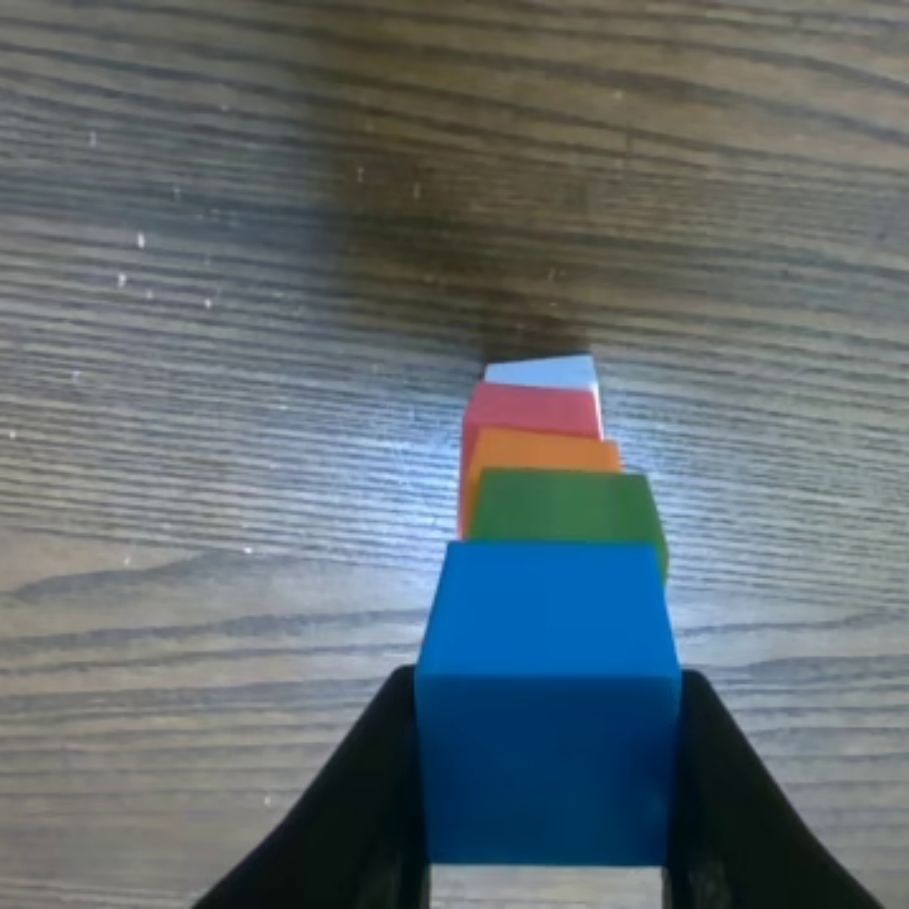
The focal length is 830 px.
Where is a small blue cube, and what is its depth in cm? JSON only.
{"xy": [549, 667], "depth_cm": 8.2}
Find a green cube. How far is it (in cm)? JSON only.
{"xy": [576, 513], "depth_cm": 11.3}
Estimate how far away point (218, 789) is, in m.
0.24
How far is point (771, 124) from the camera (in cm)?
18.4
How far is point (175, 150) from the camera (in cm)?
18.5
